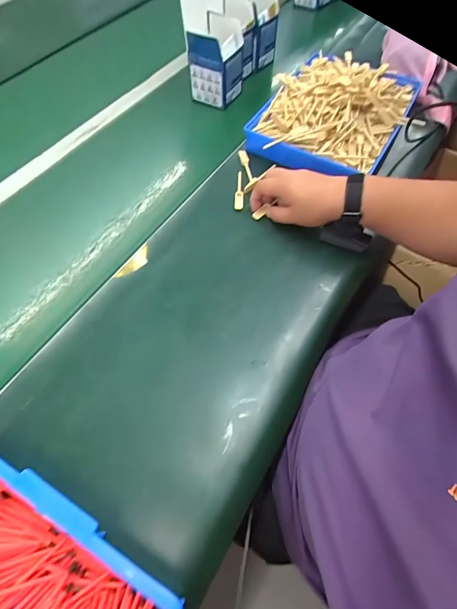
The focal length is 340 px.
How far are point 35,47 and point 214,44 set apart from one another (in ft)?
2.484

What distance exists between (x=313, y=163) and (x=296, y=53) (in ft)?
2.073

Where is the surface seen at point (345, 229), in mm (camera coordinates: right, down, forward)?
(165, -106, 473)

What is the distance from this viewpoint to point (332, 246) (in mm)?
500

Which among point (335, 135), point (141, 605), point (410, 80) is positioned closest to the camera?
point (141, 605)

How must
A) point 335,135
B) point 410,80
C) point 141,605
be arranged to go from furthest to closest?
point 410,80 > point 335,135 > point 141,605

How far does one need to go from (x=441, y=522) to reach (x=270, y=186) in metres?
0.429

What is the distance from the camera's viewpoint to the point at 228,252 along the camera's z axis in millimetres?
520

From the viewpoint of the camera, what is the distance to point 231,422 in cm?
38.1

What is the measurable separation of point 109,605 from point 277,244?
1.487 feet

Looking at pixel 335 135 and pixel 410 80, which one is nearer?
pixel 335 135

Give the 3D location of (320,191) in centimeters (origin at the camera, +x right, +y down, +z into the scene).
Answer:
(13.1, -16.0, 47.6)

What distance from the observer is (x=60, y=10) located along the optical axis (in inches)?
34.56

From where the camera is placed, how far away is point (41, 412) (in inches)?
15.29

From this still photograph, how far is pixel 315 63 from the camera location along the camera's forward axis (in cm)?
71.0

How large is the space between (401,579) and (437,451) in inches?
3.14

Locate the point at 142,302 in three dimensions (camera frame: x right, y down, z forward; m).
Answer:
(-0.119, -0.003, 0.464)

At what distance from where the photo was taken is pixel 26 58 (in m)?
1.042

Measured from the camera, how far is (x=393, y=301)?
61.3 centimetres

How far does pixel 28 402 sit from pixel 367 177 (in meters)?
0.498

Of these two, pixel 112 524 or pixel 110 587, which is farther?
pixel 112 524

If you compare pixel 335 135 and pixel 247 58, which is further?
pixel 247 58

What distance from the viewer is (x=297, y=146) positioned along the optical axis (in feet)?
1.858
